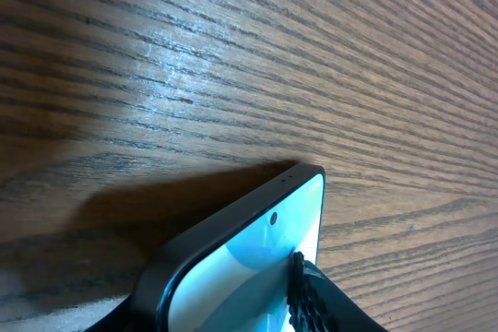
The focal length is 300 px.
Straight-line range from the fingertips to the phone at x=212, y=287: 2.9 cm.
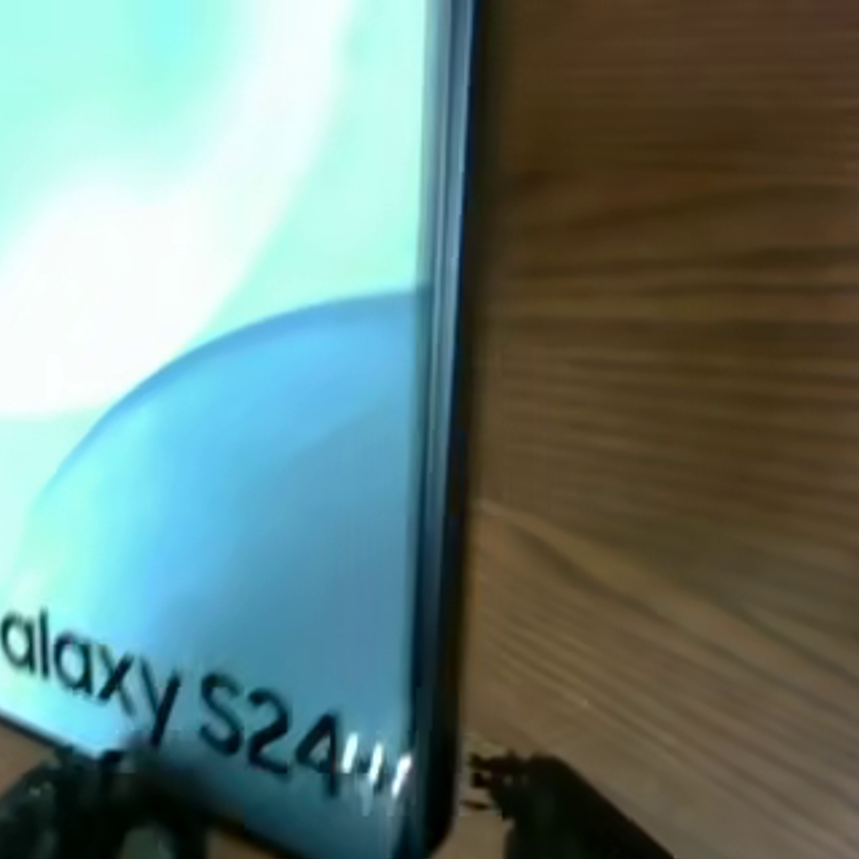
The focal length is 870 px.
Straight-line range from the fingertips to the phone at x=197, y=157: 6.7 cm.
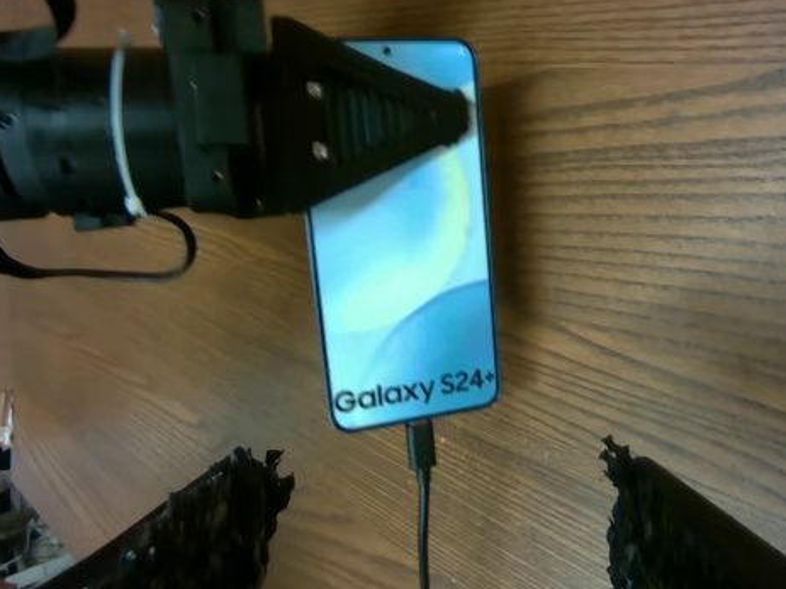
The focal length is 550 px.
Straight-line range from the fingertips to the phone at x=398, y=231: 14.1 cm.
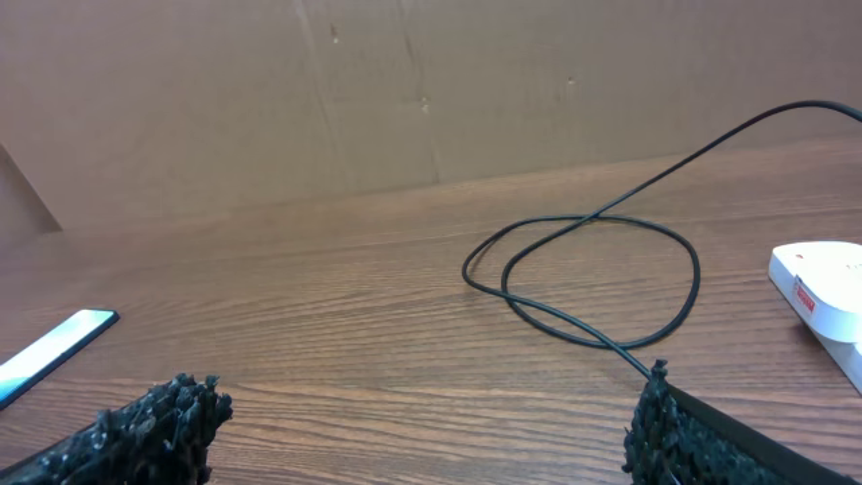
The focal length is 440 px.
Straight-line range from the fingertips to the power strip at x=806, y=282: 30.3 cm.
